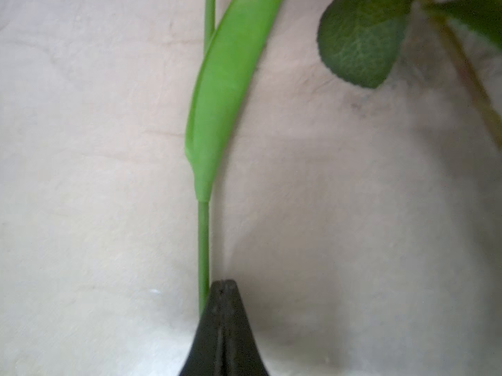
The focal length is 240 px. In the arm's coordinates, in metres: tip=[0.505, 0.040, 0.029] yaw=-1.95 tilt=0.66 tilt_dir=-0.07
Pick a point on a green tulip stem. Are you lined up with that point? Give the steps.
Green tulip stem: pixel (203, 240)
Going straight down, the gripper lands at: (225, 290)
Error right in the image ≈ -0.009 m
Error up in the image ≈ 0.020 m
Image right, in the arm's axes = (cos(yaw), sin(yaw)) = (cos(-1.95), sin(-1.95)) = (-0.370, -0.929)
Image up, in the arm's axes = (-sin(yaw), cos(yaw)) = (0.929, -0.370)
Move = error right × image right + error up × image up = -0.009 × (-0.370, -0.929) + 0.020 × (0.929, -0.370) = (0.022, 0.001) m
Target = tip + move = (0.505, 0.040) + (0.022, 0.001) = (0.527, 0.041) m
Length of the move = √(0.022² + 0.001²) = 0.022 m
Lined up (within 0.02 m)? 0.022 ≥ 0.02, so no
